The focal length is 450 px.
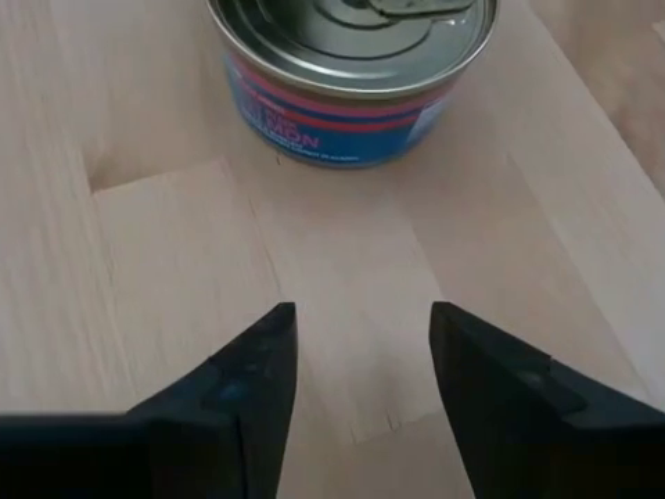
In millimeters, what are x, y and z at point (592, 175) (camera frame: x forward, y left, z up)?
(163, -94, 27)

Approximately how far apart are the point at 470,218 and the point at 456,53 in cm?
5.3

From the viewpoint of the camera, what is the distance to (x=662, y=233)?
6.16 inches

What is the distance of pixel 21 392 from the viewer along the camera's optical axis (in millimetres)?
122

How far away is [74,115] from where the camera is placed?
15.5 cm

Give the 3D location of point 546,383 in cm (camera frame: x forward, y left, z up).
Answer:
(6.6, -3.1, -2.0)

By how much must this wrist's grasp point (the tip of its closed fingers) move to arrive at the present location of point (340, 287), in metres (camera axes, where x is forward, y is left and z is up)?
(0.031, 0.007, 0.007)

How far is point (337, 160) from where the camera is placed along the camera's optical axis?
0.147 meters

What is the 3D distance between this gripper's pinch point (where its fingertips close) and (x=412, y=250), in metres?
0.045

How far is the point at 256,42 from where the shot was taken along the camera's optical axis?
4.78 inches

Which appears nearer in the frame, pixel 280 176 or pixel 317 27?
pixel 317 27

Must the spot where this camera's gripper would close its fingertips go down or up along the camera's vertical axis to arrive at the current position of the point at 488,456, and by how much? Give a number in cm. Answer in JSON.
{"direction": "down", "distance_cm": 2.0}

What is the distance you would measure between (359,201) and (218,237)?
0.157ft

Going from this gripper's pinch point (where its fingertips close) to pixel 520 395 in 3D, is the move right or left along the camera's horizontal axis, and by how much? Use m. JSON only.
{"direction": "right", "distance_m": 0.021}

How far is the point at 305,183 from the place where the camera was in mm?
152

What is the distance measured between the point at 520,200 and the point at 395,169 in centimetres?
4.4

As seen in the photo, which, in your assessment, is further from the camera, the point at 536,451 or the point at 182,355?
the point at 182,355

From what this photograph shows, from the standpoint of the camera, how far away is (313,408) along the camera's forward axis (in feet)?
0.416

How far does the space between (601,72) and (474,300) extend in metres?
0.115

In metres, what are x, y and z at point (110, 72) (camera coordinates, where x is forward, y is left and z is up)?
(0.163, 0.081, 0.065)

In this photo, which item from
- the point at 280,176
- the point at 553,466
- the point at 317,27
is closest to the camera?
the point at 553,466

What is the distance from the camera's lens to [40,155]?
0.148m

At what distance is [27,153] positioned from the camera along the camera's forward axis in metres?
0.148

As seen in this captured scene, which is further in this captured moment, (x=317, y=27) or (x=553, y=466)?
(x=317, y=27)

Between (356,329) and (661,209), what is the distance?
0.118 m

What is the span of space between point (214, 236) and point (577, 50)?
16.3 centimetres

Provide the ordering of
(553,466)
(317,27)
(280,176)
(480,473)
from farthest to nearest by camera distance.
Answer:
(280,176) > (317,27) > (480,473) > (553,466)
